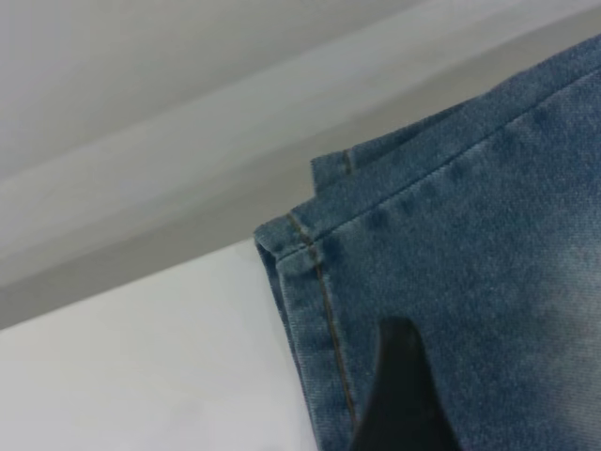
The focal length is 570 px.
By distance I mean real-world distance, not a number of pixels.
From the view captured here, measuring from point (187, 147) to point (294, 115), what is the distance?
55 millimetres

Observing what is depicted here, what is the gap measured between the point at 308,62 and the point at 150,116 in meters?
0.077

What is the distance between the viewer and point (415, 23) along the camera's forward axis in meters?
0.262

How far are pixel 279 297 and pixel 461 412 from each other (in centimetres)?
8.3

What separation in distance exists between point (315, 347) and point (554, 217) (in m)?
0.106

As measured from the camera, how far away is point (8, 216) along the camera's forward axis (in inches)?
11.64

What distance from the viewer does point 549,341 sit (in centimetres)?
21.7

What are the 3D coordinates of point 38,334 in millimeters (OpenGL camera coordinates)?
(-120, -46, -261)

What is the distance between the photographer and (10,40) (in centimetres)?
20.8

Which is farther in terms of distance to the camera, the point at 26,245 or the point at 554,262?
the point at 26,245

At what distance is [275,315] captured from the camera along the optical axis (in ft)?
0.804

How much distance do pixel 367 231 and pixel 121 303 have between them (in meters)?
0.115

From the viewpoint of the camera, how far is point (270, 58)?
10.08 inches

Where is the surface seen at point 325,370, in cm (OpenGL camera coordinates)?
(0.7, -5.5, -22.9)

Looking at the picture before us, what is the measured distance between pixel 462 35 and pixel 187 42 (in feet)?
0.420

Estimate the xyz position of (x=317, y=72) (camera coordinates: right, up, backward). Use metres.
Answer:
(0.005, 0.075, -0.270)

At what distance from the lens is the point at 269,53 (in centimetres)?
25.3

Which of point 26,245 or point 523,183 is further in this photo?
point 26,245

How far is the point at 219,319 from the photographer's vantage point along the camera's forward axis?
0.816ft

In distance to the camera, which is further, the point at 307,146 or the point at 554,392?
the point at 307,146

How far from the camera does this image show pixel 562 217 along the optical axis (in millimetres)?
224
